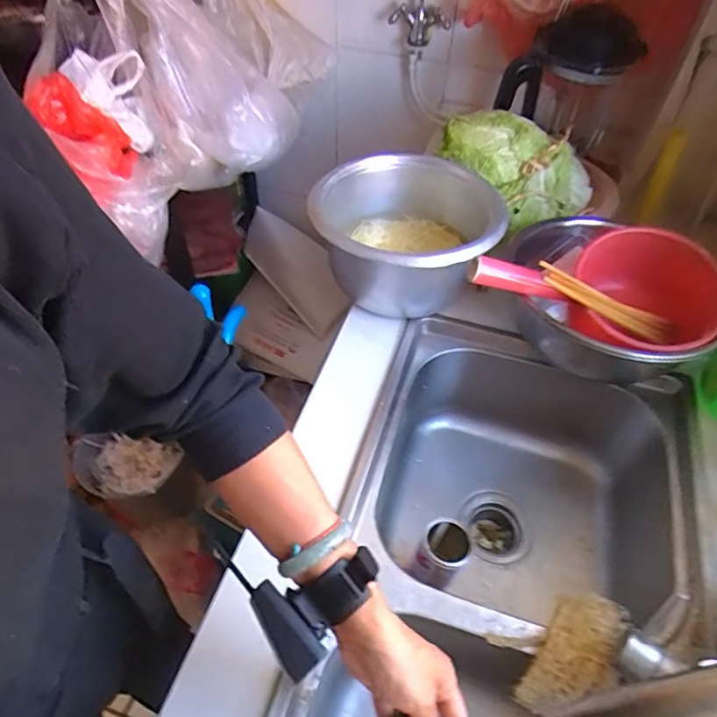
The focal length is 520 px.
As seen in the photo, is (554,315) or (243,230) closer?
(554,315)

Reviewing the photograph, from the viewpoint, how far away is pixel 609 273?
739mm

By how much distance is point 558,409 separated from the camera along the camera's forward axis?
0.77 metres

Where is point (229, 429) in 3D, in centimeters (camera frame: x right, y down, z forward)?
(-9.3, 5.1, 37.3)

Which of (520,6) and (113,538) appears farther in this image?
(520,6)

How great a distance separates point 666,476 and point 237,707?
1.954 feet

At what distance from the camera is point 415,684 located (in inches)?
14.58

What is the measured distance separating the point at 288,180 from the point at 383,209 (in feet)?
1.94

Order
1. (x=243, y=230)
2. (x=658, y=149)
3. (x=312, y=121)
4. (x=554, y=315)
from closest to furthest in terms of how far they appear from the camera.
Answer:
(x=554, y=315) → (x=658, y=149) → (x=312, y=121) → (x=243, y=230)

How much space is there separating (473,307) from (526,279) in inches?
4.70

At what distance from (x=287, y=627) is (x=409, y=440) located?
19.14 inches

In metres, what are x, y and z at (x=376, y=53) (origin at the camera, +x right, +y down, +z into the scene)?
(0.039, -0.668, 1.131)

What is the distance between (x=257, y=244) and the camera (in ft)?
4.78

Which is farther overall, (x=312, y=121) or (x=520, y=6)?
(x=312, y=121)

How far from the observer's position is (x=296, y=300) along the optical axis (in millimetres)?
1463

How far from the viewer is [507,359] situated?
0.77 m

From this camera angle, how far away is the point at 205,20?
0.88 metres

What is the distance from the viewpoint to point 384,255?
647 millimetres

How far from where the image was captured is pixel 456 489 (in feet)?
2.61

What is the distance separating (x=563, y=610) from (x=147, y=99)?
0.97 meters

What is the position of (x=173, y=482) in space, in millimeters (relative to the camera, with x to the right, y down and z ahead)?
(-456, 305, 1272)

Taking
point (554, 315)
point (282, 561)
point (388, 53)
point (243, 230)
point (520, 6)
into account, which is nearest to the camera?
point (282, 561)

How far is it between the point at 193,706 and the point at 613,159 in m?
1.03
